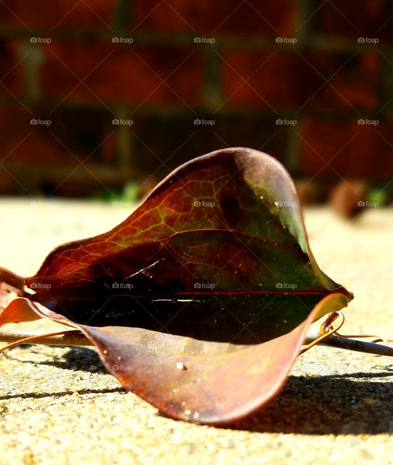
the red brick at pixel 122,73 max extent ... 20.0 centimetres
the red brick at pixel 122,73 camera range ... 110.1 centimetres
